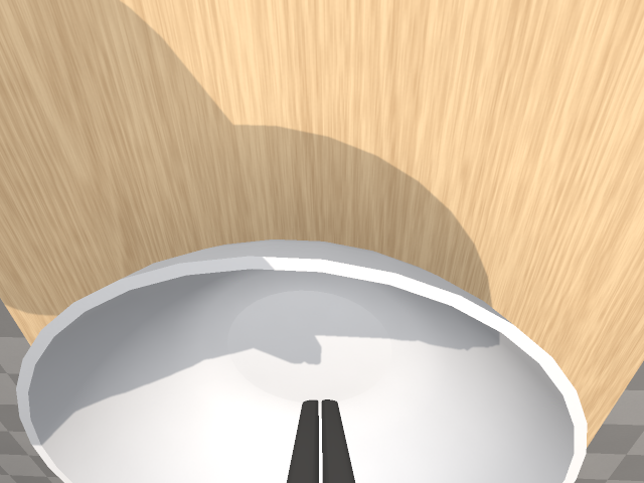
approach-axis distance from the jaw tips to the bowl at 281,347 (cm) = 2.3
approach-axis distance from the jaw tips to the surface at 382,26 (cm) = 0.5
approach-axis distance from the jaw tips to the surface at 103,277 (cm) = 2.6
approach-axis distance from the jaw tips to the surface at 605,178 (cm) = 0.7
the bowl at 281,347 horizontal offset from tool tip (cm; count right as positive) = -1.5
